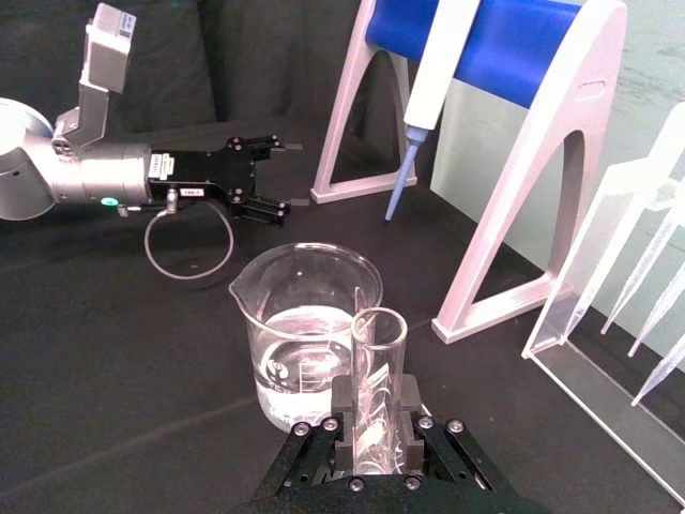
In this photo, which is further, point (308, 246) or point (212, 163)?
point (212, 163)

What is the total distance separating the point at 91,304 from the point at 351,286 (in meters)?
0.272

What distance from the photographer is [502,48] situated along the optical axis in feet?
1.072

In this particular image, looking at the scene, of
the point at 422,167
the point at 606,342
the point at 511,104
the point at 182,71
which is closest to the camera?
the point at 606,342

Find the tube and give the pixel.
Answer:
(377, 359)

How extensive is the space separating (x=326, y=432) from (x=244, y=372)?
0.777 ft

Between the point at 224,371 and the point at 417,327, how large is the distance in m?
0.185

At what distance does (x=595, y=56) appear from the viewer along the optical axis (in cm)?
27.0

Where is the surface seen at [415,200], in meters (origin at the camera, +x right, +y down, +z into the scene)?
(0.106, -0.082, 0.603)

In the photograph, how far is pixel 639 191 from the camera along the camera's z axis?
26.7 cm

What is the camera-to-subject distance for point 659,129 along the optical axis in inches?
23.34

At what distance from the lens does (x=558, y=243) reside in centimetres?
40.9

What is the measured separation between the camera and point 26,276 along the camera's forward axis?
436 mm

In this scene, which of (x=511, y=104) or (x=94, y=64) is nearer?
(x=94, y=64)

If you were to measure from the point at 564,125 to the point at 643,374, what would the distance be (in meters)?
0.242

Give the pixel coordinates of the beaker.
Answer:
[307, 322]

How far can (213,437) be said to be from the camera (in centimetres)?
31.0

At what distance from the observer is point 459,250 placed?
1.690 ft

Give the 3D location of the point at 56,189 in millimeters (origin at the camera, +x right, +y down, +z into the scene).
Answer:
(-248, -60, 362)
